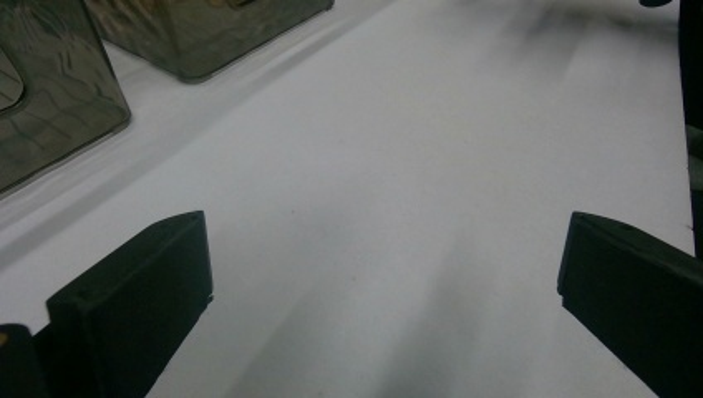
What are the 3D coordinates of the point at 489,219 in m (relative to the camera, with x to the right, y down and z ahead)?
(0.065, 0.010, 0.169)

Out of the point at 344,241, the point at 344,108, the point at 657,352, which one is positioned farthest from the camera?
the point at 344,108

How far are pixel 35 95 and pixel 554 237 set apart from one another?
226mm

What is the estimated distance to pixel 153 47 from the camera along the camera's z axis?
198mm

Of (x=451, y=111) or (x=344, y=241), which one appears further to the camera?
(x=451, y=111)

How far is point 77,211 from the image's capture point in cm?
14.6

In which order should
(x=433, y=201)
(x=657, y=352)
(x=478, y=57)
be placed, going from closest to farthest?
(x=657, y=352) < (x=433, y=201) < (x=478, y=57)

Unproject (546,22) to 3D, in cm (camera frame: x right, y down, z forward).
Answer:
(17.7, -16.0, 32.4)

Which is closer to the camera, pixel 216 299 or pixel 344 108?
pixel 216 299

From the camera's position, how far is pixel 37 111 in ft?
0.461

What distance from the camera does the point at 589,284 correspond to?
74 millimetres

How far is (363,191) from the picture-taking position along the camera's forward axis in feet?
0.559

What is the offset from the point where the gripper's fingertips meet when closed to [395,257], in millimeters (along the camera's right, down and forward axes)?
(9, 17, 37)

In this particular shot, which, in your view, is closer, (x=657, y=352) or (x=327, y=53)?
(x=657, y=352)

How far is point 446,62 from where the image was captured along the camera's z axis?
25.6 cm

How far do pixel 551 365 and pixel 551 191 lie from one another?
0.091 metres

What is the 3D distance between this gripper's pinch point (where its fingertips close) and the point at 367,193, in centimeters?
5.8

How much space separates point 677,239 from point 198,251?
21.6 centimetres

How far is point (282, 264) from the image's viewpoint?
0.466ft

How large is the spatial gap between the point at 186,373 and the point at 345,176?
10.3 centimetres

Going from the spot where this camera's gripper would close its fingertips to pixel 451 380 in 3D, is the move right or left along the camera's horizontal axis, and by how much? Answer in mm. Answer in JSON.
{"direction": "right", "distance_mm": 25}

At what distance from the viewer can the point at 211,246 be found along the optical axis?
0.142 m

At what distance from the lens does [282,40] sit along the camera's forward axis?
24.7cm

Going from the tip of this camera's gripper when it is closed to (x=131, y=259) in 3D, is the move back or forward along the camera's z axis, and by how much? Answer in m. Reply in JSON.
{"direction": "back", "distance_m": 0.050}

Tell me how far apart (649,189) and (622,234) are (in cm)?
16.8

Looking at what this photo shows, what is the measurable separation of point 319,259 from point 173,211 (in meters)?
0.065

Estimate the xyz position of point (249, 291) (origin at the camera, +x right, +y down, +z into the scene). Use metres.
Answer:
(-0.038, 0.034, 0.133)
